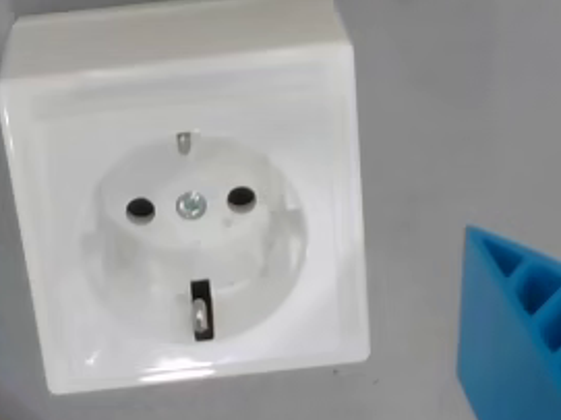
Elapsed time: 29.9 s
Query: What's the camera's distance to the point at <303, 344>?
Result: Roughly 9.0 inches from the viewpoint.
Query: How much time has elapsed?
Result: 29.9 seconds have elapsed.
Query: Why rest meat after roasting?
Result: Resting helps the meat keep its juices when it is cut.
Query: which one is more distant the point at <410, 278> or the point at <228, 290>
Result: That's the point at <410, 278>.
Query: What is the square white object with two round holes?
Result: It is an electrical power socket.
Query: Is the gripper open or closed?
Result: I can't tell for sure, as only one blue piece that may be a gripper finger is in view.
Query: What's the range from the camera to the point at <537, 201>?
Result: Its depth is about 10.9 inches.
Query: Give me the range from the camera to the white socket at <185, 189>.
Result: It's roughly 9.2 inches from the lens.
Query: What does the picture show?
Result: A square white power socket sits on a plain grey surface, with part of a blue object at the right edge.
